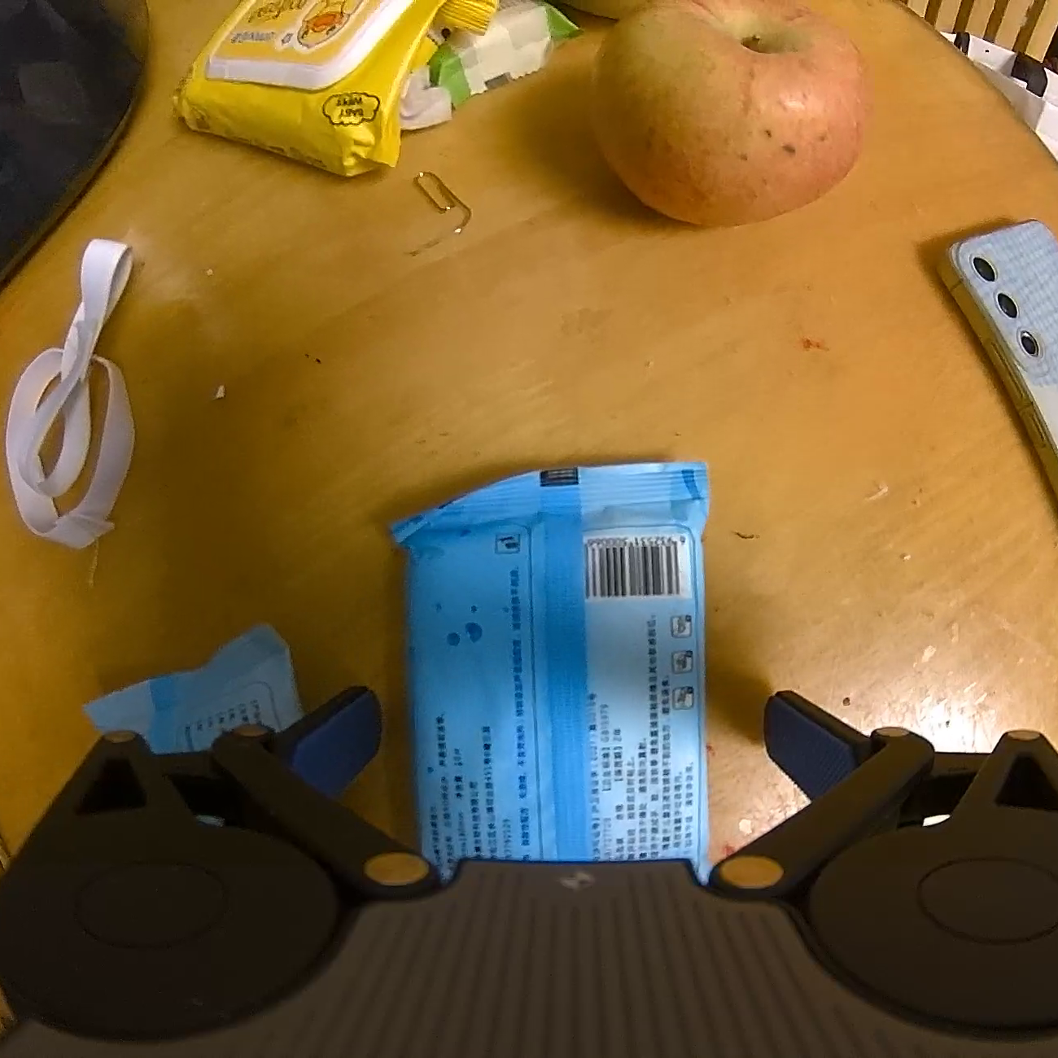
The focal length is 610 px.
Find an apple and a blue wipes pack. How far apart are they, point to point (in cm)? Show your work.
Apple: at (729, 98), depth ≈ 10.4 cm
Blue wipes pack: at (560, 666), depth ≈ 13.8 cm
Offset across the image ≈ 13.3 cm
Depth offset = 13.8 - 10.4 = 3.4 cm
Total distance = √(offset across the image² + depth offset²) = √(13.3² + 3.4²) = 13.7 cm
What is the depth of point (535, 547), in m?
0.14
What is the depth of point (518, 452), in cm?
16.0
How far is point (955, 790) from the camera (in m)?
0.07
